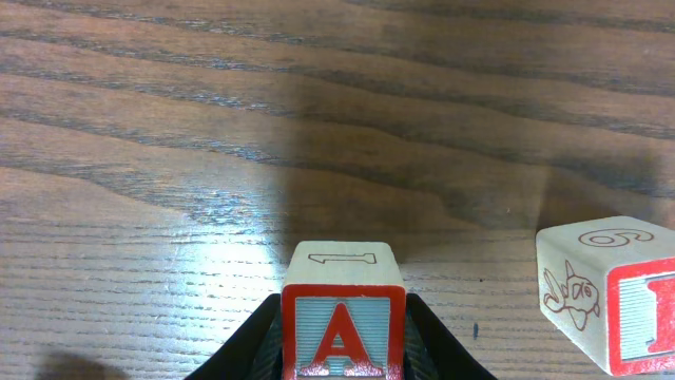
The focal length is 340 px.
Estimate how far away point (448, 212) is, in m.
0.108
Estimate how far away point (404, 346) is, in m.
0.082
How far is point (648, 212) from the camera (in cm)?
10.8
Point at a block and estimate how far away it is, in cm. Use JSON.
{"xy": [343, 293], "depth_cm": 8.0}
